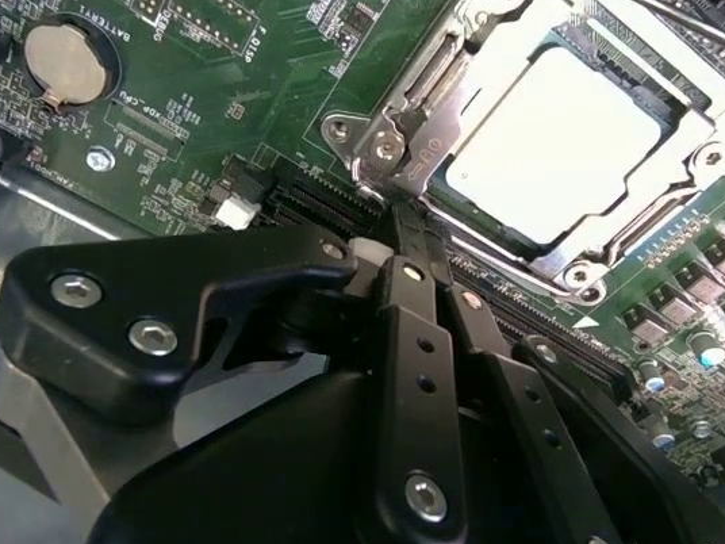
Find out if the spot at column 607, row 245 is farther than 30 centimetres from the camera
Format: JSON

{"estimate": false}

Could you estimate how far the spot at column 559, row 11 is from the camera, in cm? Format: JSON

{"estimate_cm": 12}

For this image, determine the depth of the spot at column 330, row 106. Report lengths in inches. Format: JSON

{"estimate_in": 5}

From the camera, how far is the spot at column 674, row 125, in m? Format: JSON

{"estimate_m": 0.13}

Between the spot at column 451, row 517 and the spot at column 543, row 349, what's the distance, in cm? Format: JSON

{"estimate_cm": 6}

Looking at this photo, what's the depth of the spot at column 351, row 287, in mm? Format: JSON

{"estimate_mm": 112}

